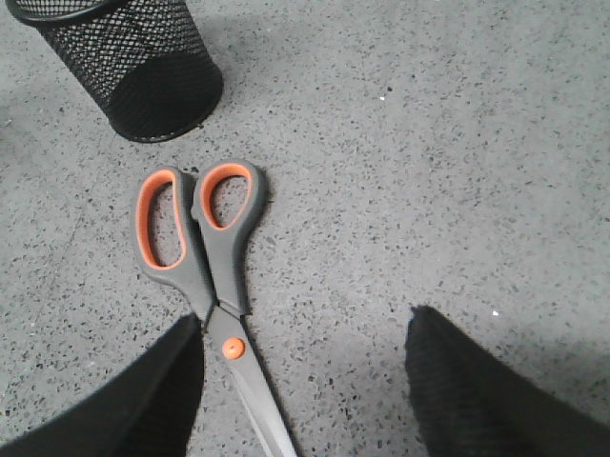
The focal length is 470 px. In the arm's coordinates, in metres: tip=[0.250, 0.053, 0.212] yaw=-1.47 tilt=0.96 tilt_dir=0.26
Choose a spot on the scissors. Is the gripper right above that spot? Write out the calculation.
Scissors: at (213, 285)
Going straight down, the gripper lands at: (367, 418)
Offset right in the image ≈ -0.072 m
Offset up in the image ≈ 0.067 m
Image right, in the arm's axes = (cos(yaw), sin(yaw)) = (cos(-1.47), sin(-1.47)) = (0.101, -0.995)
Image up, in the arm's axes = (-sin(yaw), cos(yaw)) = (0.995, 0.101)
Move = offset right × image right + offset up × image up = -0.072 × (0.101, -0.995) + 0.067 × (0.995, 0.101) = (0.059, 0.078) m
Goal = tip + move = (0.250, 0.053) + (0.059, 0.078) = (0.309, 0.131) m
Distance to move = √(0.059² + 0.078²) = 0.098 m
Lined up (within 0.02 m)? 0.098 ≥ 0.02, so no
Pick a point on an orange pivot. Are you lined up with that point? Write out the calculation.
Orange pivot: at (233, 347)
Going straight down, the gripper lands at: (367, 418)
Offset right in the image ≈ -0.057 m
Offset up in the image ≈ 0.032 m
Image right, in the arm's axes = (cos(yaw), sin(yaw)) = (cos(-1.47), sin(-1.47)) = (0.101, -0.995)
Image up, in the arm's axes = (-sin(yaw), cos(yaw)) = (0.995, 0.101)
Move = offset right × image right + offset up × image up = -0.057 × (0.101, -0.995) + 0.032 × (0.995, 0.101) = (0.026, 0.060) m
Goal = tip + move = (0.250, 0.053) + (0.026, 0.060) = (0.276, 0.113) m
Distance to move = √(0.026² + 0.060²) = 0.065 m
Lined up (within 0.02 m)? 0.065 ≥ 0.02, so no
